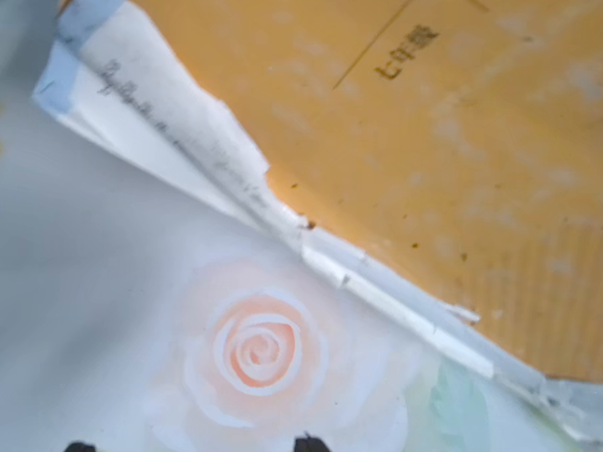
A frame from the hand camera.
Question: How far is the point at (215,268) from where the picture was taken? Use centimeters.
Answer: Depth: 16.3 cm.

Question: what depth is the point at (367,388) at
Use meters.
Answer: It's roughly 0.176 m from the lens.

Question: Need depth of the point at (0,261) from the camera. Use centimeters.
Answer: It's about 15.1 cm away.

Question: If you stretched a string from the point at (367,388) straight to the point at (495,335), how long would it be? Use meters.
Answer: It comes to 0.047 m.

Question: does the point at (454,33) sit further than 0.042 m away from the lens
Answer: yes

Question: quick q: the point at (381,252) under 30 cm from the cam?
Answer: yes

